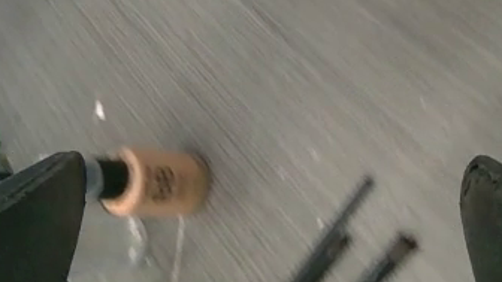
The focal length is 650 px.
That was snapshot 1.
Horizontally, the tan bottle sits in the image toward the left.
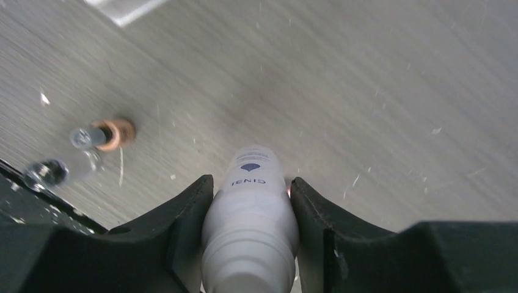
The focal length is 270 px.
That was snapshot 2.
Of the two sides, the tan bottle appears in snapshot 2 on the left.
